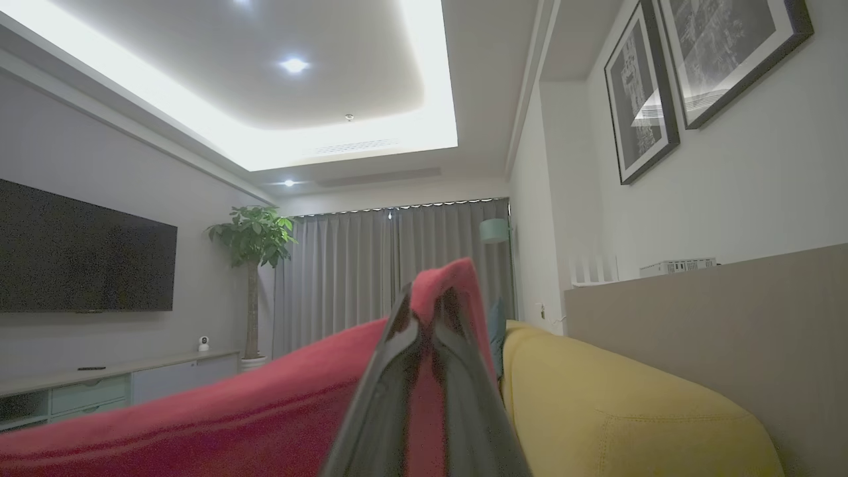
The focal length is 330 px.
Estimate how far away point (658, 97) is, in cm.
114.9
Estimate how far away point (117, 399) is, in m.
1.910
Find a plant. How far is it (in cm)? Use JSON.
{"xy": [252, 239], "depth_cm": 325.7}
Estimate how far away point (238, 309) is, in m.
3.448
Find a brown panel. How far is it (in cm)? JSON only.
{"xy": [729, 332], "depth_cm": 58.6}
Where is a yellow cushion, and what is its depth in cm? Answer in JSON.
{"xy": [615, 405], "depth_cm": 53.8}
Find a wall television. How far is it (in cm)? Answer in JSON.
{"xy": [79, 252], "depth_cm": 200.8}
